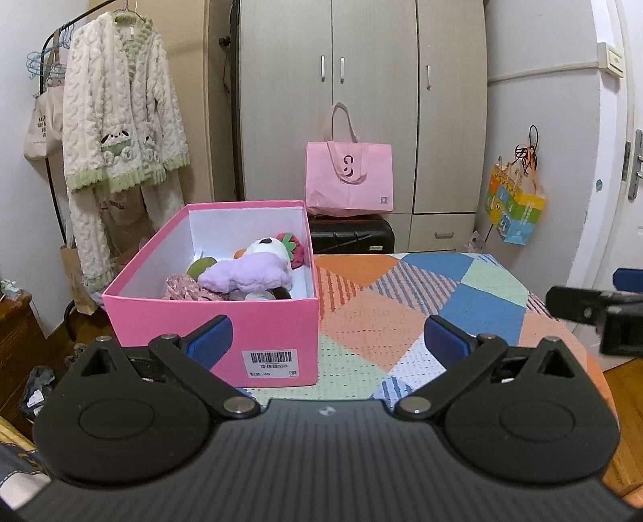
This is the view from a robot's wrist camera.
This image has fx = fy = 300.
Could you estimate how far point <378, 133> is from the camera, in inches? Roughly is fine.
About 44 inches from the camera.
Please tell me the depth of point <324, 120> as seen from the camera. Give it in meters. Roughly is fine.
1.07 meters.
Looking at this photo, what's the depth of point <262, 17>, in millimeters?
Roughly 875 millimeters from the viewpoint.
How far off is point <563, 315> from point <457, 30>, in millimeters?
Somewhere around 1337 millimeters.
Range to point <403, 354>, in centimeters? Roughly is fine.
Approximately 33 centimeters.
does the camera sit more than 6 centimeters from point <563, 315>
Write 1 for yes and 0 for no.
1
